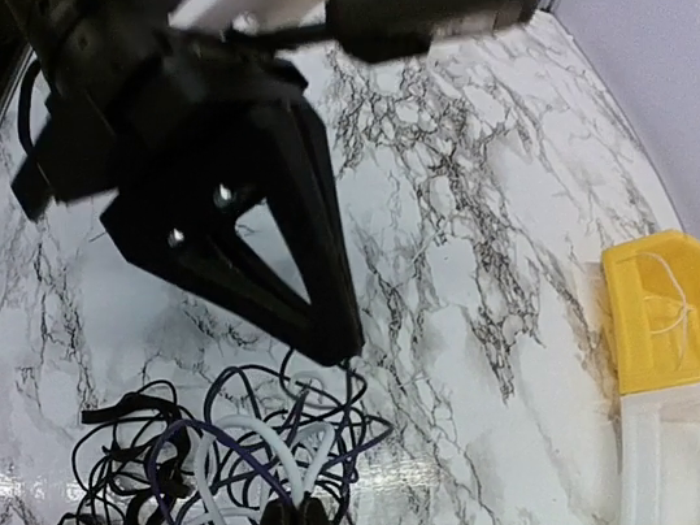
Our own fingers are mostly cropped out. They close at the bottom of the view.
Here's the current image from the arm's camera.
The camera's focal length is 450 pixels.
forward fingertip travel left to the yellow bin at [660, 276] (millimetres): 213
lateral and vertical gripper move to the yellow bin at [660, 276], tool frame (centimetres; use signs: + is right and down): [32.4, 3.1]
